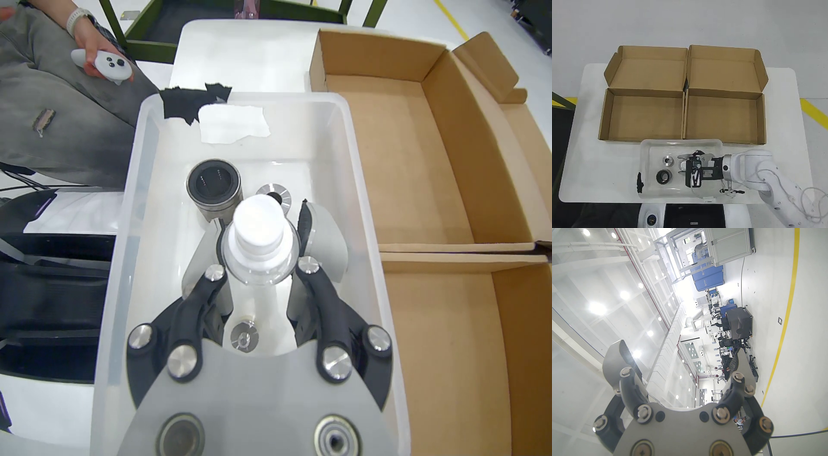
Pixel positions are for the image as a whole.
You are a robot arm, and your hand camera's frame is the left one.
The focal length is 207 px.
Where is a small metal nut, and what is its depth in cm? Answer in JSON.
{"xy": [245, 338], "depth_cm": 21.5}
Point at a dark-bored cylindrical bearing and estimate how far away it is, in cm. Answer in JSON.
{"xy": [213, 185], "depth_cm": 22.8}
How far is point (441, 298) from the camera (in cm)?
23.6
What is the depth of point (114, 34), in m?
0.511
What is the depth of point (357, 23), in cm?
146.9
